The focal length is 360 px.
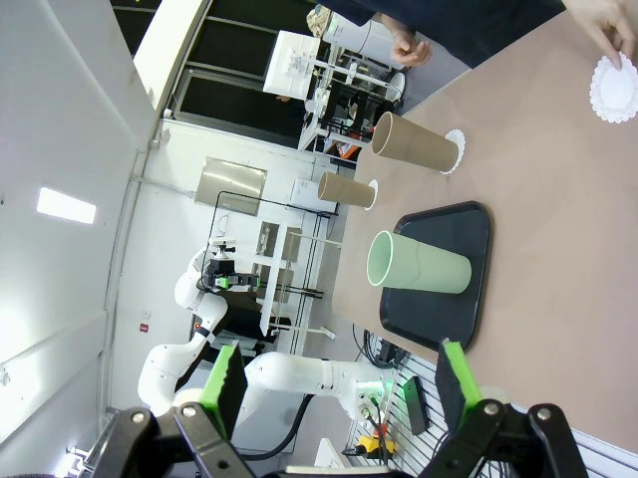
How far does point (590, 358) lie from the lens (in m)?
0.310

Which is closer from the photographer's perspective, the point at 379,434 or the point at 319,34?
the point at 379,434

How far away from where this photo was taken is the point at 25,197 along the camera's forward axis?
1731 mm

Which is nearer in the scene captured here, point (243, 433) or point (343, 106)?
point (343, 106)

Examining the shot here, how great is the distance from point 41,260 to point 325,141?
2889 mm

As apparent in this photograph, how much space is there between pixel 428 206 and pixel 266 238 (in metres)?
3.743

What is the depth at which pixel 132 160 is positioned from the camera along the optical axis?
375.1 centimetres

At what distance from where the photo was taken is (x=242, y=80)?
458.1 centimetres

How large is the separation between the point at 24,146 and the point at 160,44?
296.9cm

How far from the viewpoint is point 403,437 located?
2.821 feet

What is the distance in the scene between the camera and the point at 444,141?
0.650m

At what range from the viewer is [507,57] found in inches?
21.04

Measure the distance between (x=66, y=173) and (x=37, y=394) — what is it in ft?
5.711

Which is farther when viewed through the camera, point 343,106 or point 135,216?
point 135,216

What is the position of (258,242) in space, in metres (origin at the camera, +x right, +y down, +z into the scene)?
(-0.757, -0.053, 4.364)

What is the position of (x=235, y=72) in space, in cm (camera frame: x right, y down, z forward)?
(-118.7, -244.9, 453.8)

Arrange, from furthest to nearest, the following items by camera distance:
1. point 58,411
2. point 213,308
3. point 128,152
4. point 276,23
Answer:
point 276,23
point 128,152
point 58,411
point 213,308

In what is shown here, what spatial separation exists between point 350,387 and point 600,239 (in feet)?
2.730

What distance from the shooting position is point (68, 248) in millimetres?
2513

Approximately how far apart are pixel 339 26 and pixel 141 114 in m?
2.387

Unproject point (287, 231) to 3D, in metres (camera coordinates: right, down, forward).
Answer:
(-0.402, -0.187, 4.381)

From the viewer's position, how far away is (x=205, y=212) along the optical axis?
13.971ft

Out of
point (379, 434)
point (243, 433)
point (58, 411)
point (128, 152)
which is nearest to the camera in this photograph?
point (379, 434)
